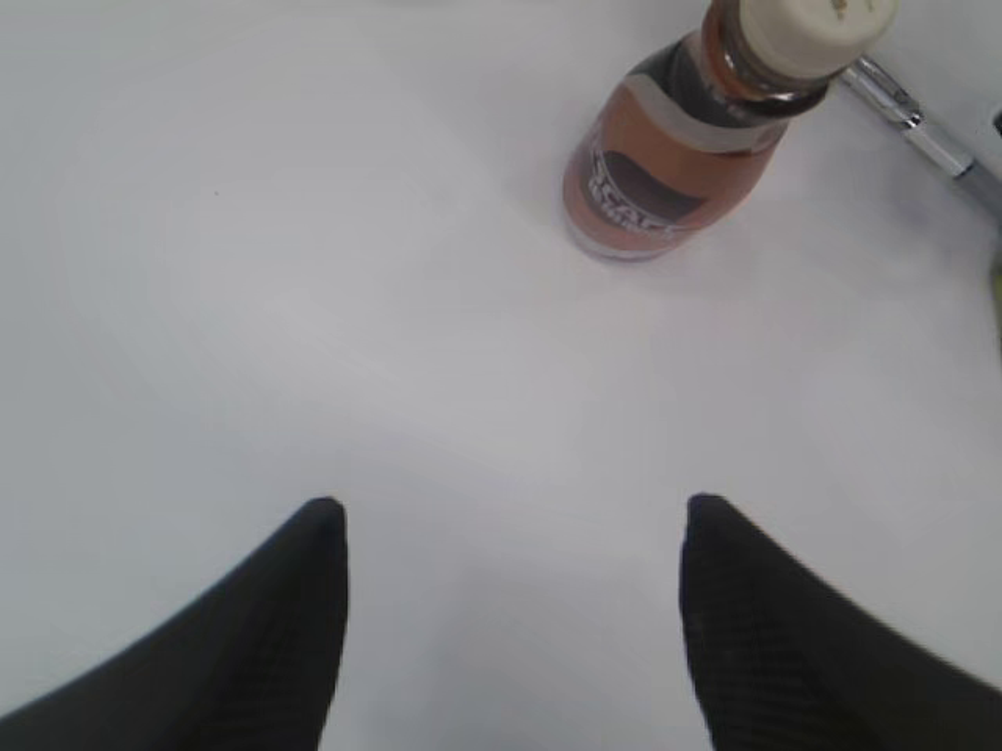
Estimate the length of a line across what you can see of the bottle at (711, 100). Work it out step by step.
True size ≈ 4.4 cm
Endpoints: (656, 53), (772, 151)
Size in pixels = sqrt((772 - 656)^2 + (151 - 53)^2) = 152 px
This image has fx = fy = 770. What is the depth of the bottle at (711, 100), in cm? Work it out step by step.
Distance = focal length * true size / size in pixels = 770 * 4.4 / 152 = 22.3 cm
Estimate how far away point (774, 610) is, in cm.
8.6
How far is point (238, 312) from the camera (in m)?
0.296
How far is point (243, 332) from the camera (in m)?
0.295
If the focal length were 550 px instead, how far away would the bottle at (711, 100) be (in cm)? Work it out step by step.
Distance = focal length * true size / size in pixels = 550 * 4.4 / 152 = 15.9 cm
